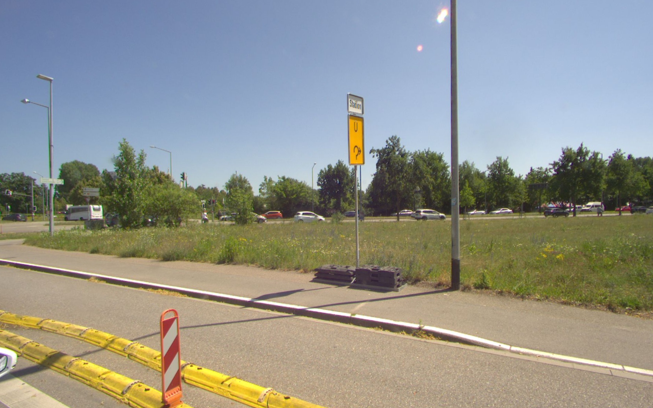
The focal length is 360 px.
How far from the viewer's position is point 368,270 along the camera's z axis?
21.9 ft

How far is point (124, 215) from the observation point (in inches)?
999

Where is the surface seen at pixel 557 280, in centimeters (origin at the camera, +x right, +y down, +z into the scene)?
(432, 138, 659)

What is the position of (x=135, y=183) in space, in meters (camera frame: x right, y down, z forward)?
(-12.66, -1.28, 24.26)

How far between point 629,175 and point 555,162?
12.9 metres

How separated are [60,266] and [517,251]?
13847mm

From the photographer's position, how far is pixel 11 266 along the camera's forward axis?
11057mm

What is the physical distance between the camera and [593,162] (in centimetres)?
5092

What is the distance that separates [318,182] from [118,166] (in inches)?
1867

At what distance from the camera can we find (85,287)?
306 inches

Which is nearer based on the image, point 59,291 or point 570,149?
point 59,291

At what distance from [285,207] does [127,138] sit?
49373mm

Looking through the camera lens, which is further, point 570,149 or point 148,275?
point 570,149

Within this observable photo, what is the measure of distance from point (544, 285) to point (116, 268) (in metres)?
10.0

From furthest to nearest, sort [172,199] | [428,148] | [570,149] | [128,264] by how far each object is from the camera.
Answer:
[428,148] > [570,149] > [172,199] > [128,264]

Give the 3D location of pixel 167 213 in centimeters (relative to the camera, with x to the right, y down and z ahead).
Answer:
(-1228, 75, 2798)

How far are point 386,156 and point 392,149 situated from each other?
119cm

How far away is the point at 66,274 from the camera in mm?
9517

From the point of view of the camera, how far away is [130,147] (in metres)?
24.5

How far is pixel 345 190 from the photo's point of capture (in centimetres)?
6912

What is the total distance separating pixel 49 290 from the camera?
7.49 meters

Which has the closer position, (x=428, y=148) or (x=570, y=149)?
(x=570, y=149)

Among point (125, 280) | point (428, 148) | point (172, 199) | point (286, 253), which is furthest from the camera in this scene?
point (428, 148)
